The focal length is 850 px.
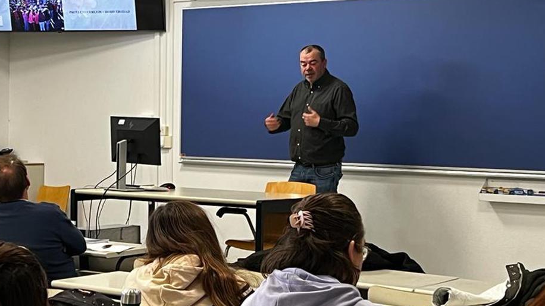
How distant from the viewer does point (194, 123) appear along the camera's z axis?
766cm

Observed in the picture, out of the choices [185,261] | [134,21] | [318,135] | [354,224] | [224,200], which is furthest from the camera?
[134,21]

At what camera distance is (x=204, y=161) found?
760 cm

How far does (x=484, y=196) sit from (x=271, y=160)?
1.85 metres

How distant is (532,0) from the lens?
241 inches

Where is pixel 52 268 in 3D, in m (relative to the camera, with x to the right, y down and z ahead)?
(-1.09, 0.57, 4.18)

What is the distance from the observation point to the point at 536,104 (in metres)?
6.10

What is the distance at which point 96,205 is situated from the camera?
842 centimetres

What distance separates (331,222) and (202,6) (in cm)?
572

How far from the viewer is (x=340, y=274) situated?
2104 millimetres

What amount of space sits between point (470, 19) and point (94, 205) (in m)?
4.15

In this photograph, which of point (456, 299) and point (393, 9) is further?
point (393, 9)

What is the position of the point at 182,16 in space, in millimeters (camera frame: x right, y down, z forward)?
(-824, -1246, 7731)

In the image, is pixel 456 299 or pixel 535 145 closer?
pixel 456 299

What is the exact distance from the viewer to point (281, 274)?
2038 mm

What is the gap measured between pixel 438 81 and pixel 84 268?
3.02 m

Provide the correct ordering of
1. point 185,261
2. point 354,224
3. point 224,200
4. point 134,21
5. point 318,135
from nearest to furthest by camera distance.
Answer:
point 354,224 < point 185,261 < point 224,200 < point 318,135 < point 134,21

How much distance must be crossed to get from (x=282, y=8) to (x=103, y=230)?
2.47 m

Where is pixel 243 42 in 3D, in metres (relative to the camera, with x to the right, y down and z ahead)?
(-0.25, -0.96, 7.34)

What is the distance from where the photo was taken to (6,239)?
13.6 ft

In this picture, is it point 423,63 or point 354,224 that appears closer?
point 354,224

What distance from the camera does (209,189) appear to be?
275 inches

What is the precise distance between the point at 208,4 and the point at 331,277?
19.1 feet
